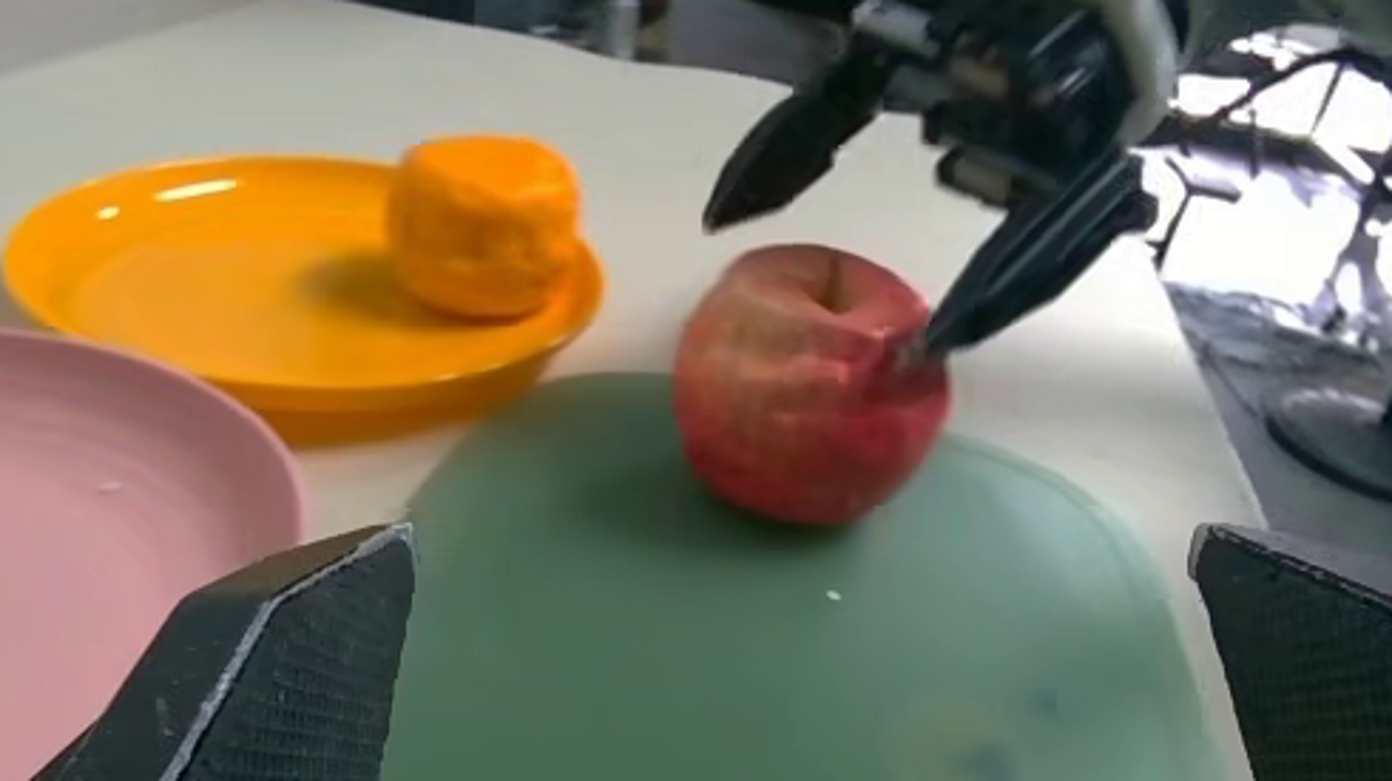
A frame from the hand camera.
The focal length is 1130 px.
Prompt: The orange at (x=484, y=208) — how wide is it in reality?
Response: 6.4 centimeters

